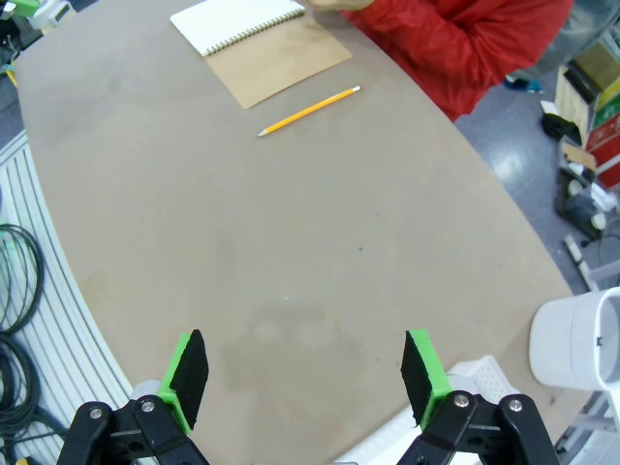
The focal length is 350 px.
From where this photo was taken, how far away is the spot at pixel x=457, y=304?
A: 0.44 metres
B: 0.65 metres
A: 0.44 metres
Depth of the spot at pixel x=533, y=379 from the viewer?
A: 0.42 metres
B: 0.62 metres
A: 0.42 metres
In the actual world, the spot at pixel x=457, y=304 is how far from the spot at pixel x=431, y=45?
A: 0.40 metres
B: 0.20 metres
A: 0.40 metres
So how far away from us is the spot at pixel x=431, y=45 in this picture?
A: 0.15 metres
B: 0.08 metres
C: 0.48 metres
D: 0.27 metres
C: 0.48 metres
Please tell me the depth of the spot at pixel x=170, y=221 as seen from the camera.
A: 0.64 metres
B: 0.43 metres
C: 0.29 metres
D: 0.94 metres
B: 0.43 metres
Depth estimate for the spot at pixel x=485, y=54, please.
A: 0.31 metres
B: 0.48 metres
B: 0.48 metres
Give me the depth of the spot at pixel x=207, y=227.
A: 0.44 metres
B: 0.23 metres
A: 0.44 metres
how far the spot at pixel x=258, y=277 from the spot at pixel x=207, y=227
A: 0.04 metres
B: 0.09 metres
C: 0.02 metres
D: 0.06 metres
B: 0.09 metres
